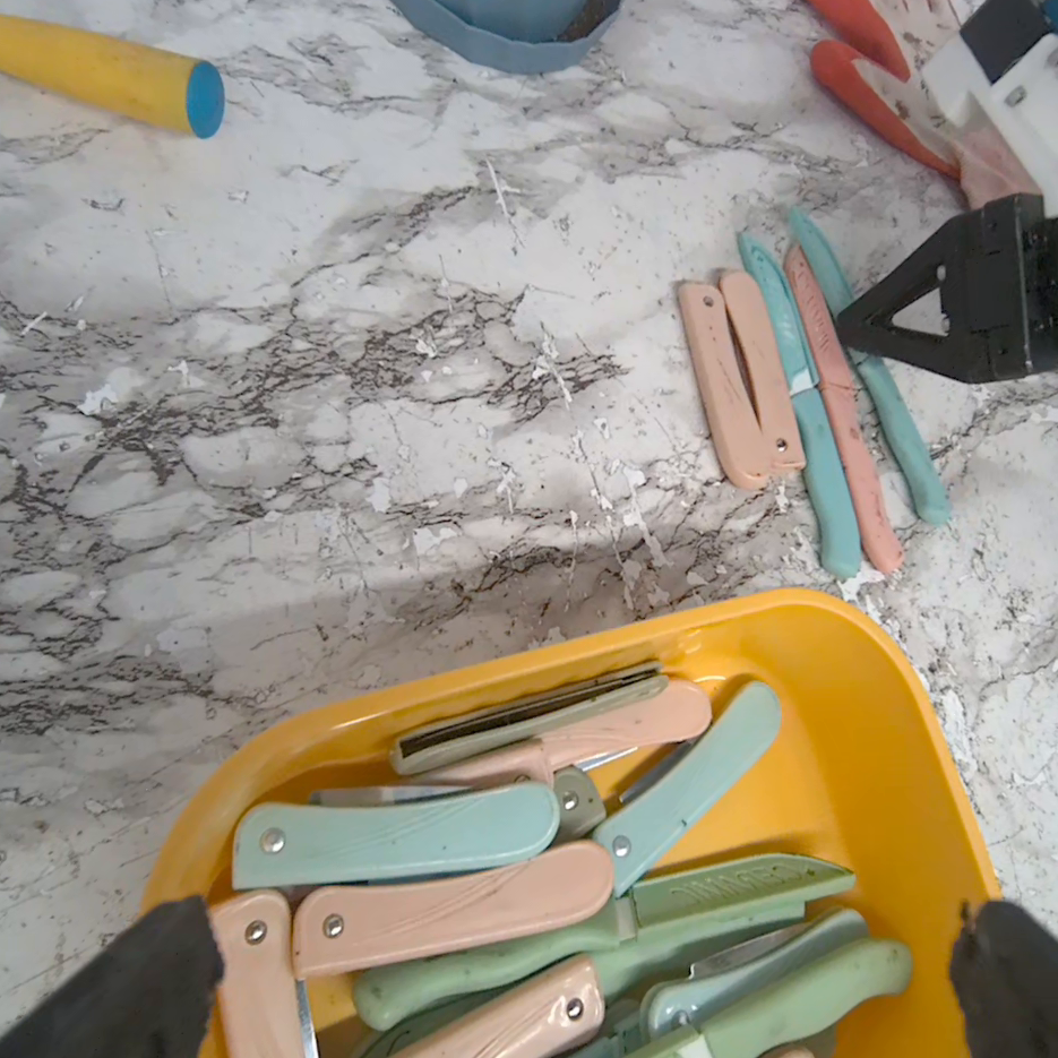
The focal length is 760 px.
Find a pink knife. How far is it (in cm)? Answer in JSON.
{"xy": [835, 379], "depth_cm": 38.1}
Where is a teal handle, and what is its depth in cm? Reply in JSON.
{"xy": [300, 845], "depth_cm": 22.0}
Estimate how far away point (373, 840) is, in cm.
22.5
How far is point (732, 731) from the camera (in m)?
0.287
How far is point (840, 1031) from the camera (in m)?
0.273
